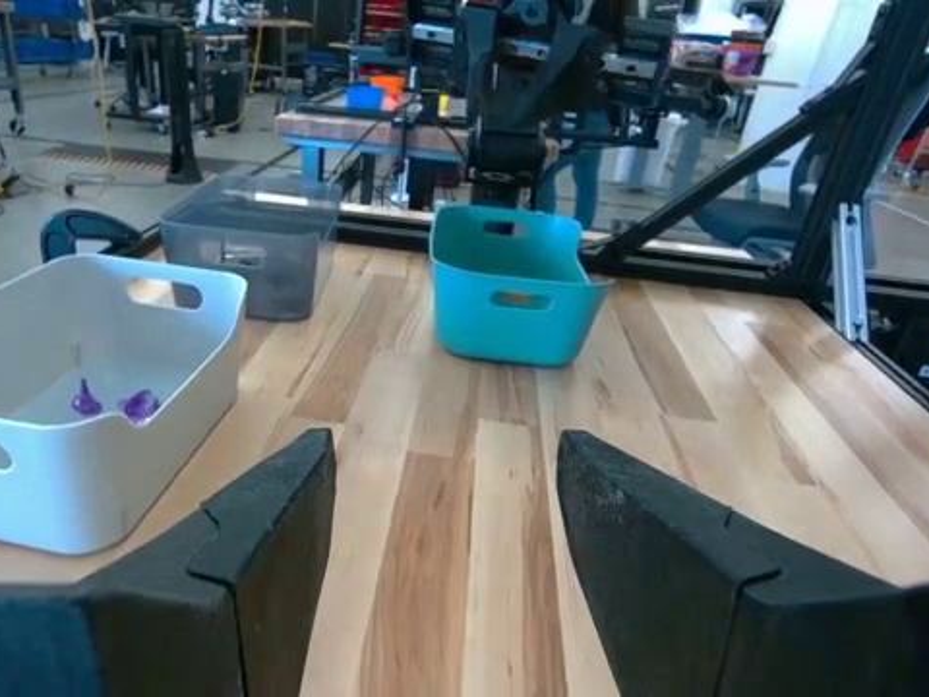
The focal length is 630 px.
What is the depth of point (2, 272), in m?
2.856
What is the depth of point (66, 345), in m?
0.442
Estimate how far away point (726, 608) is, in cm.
6.1
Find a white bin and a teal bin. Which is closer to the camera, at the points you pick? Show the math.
White bin: pixel (18, 473), depth ≈ 27.9 cm
Teal bin: pixel (517, 297), depth ≈ 49.2 cm
Comparison: 27.9 < 49.2
Closer: white bin
